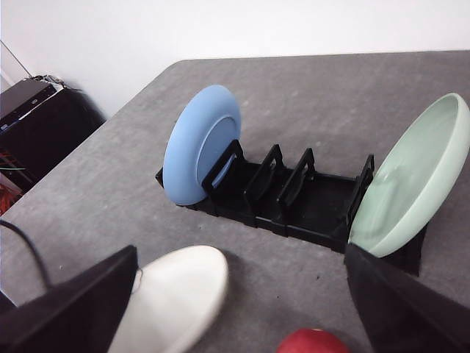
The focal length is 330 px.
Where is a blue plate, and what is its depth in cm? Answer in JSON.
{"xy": [208, 125], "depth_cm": 46.2}
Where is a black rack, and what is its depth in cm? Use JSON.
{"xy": [301, 202], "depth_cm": 49.9}
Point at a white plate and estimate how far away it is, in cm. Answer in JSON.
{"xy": [177, 299], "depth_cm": 46.3}
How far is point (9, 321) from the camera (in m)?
0.074
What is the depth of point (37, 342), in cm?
7.1
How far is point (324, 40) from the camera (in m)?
0.770
